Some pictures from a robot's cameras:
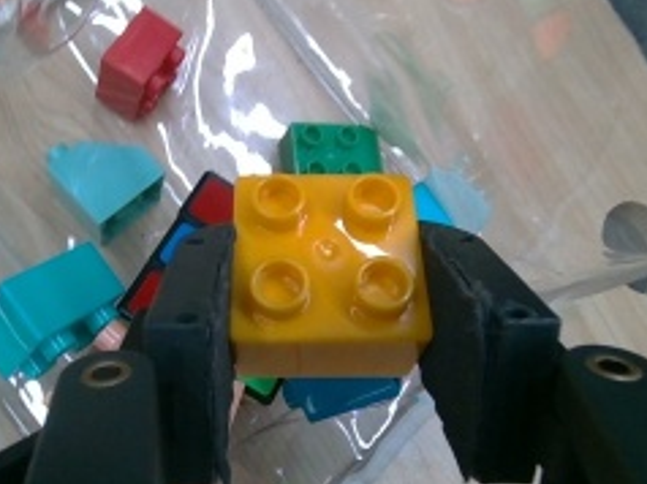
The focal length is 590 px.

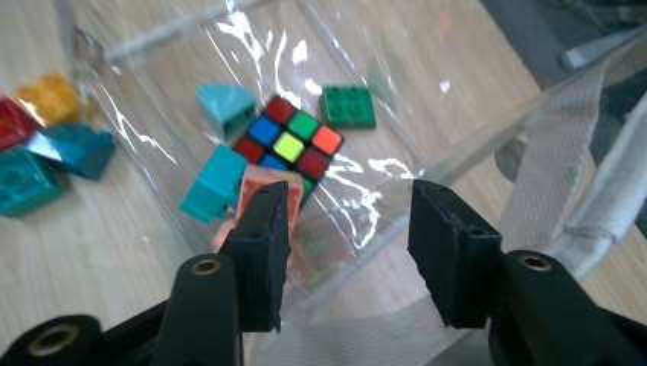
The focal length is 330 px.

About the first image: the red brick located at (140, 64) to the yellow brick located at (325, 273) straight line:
16.7cm
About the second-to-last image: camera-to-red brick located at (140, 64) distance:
22.5cm
